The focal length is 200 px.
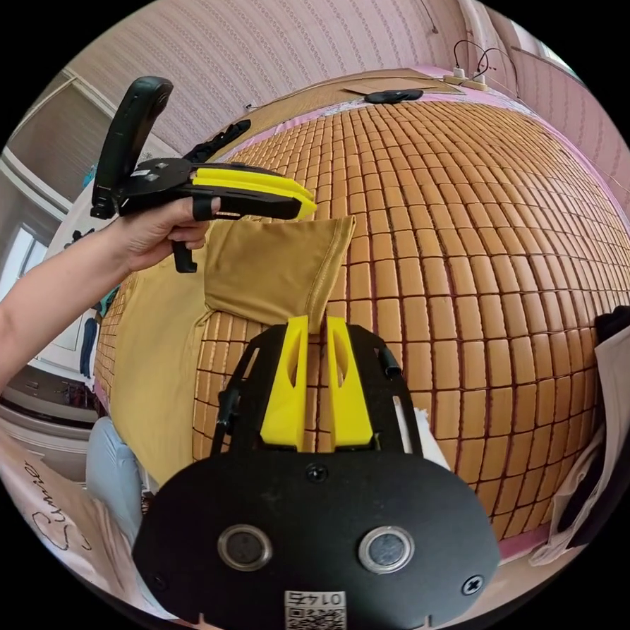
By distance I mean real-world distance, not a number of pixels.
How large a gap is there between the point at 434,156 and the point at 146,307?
633mm

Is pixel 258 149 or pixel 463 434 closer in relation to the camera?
pixel 463 434

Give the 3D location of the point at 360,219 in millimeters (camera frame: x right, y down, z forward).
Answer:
(52, -111, 210)

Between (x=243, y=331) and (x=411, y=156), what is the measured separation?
13.33 inches

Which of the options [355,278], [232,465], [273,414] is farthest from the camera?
[355,278]

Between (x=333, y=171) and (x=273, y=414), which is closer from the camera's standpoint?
(x=273, y=414)

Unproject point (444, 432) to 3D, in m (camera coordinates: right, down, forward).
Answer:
(0.098, 0.088, 0.115)

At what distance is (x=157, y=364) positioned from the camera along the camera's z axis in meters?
0.277

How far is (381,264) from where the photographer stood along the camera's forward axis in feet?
0.590

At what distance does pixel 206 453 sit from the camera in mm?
184

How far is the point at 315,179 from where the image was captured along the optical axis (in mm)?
273

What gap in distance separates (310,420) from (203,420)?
14.4cm

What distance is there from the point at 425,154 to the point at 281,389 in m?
0.349

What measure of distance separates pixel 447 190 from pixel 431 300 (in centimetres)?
15.3

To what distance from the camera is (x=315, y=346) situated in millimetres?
179

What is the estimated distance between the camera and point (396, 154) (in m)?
0.229

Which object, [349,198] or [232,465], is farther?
[349,198]

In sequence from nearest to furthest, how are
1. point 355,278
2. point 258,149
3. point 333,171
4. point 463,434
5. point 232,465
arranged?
1. point 232,465
2. point 463,434
3. point 355,278
4. point 333,171
5. point 258,149

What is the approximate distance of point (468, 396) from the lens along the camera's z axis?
11.6 centimetres

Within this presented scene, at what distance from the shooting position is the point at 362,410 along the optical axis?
0.065 metres

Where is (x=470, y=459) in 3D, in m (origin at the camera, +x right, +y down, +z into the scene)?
(0.119, 0.110, 0.098)

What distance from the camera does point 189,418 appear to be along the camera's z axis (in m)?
0.211

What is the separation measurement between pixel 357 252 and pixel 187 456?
0.334 m
